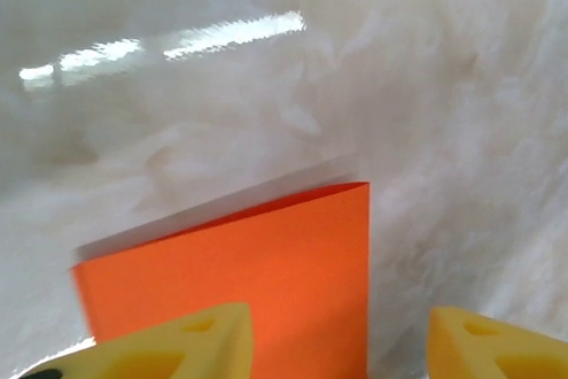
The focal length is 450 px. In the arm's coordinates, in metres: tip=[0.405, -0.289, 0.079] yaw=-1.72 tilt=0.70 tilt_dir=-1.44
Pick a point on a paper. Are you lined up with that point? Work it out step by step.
Paper: pixel (264, 272)
Going straight down, the gripper lands at: (219, 232)
Gap right in the image ≈ 0.015 m
Gap up in the image ≈ -0.018 m
Image right, in the arm's axes = (cos(yaw), sin(yaw)) = (cos(-1.72), sin(-1.72)) = (-0.149, -0.989)
Image up, in the arm's axes = (-sin(yaw), cos(yaw)) = (0.989, -0.149)
Move = gap right × image right + gap up × image up = 0.015 × (-0.149, -0.989) + (-0.018) × (0.989, -0.149) = (-0.020, -0.012) m
New position = tip + move = (0.405, -0.289) + (-0.020, -0.012) = (0.385, -0.301) m
Distance to move = √((-0.020)² + (-0.012)²) = 0.023 m
Lined up (within 0.02 m)? 0.023 ≥ 0.02, so no
